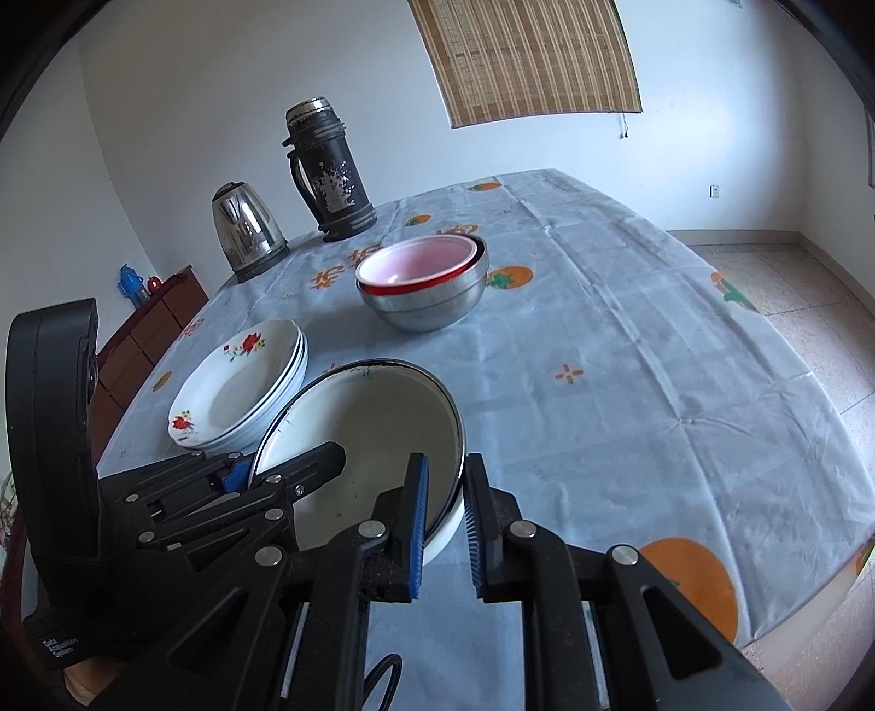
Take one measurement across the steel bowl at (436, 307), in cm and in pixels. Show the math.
Physical size ≈ 10.7 cm
Opposite edges: (380, 317), (488, 267)
Apparent size = √((488 - 380)² + (317 - 267)²) = 119 px
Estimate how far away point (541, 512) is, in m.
0.17
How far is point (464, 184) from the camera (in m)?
0.78
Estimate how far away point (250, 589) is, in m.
0.05
